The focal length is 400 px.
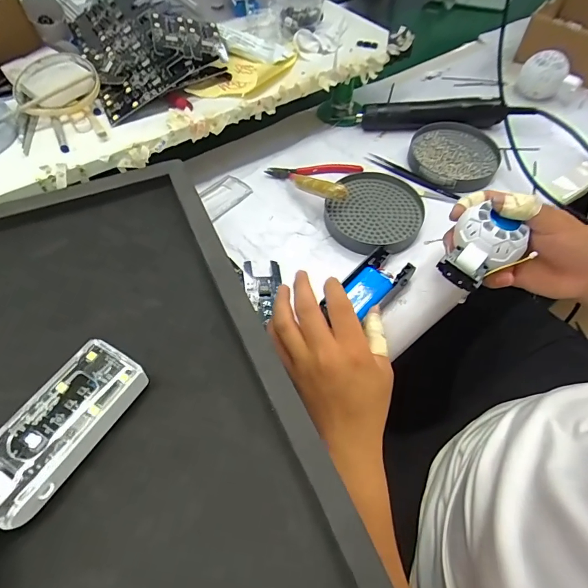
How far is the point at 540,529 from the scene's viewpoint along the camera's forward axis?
0.25m

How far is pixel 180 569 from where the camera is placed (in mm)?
223

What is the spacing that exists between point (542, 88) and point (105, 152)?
0.64 m

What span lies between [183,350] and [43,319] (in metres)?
0.12

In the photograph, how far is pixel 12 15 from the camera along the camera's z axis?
452mm

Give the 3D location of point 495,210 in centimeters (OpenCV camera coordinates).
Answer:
(17.9, -7.4, 35.2)

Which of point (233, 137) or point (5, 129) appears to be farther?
point (233, 137)

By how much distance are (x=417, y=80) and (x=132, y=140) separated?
48.5cm

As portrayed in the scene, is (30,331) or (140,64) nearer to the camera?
(30,331)

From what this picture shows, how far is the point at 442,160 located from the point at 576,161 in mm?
210

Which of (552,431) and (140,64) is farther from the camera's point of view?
(140,64)

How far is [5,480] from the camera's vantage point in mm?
224

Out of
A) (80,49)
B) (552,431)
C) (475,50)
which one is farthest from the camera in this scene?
(475,50)

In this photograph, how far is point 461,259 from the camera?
0.35 meters

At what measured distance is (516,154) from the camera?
0.56 m

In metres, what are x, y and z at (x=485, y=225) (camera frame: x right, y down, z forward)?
(0.170, -0.061, 0.351)

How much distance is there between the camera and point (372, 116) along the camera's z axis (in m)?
0.56

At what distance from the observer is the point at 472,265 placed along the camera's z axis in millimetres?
351

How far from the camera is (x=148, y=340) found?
0.30 meters

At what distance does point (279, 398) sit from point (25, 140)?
373 mm

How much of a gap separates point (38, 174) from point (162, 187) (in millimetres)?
116

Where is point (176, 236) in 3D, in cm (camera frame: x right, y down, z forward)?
(-10.4, -5.0, 34.9)

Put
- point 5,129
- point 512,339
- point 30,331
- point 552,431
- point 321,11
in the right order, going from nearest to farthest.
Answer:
point 30,331 < point 552,431 < point 5,129 < point 321,11 < point 512,339
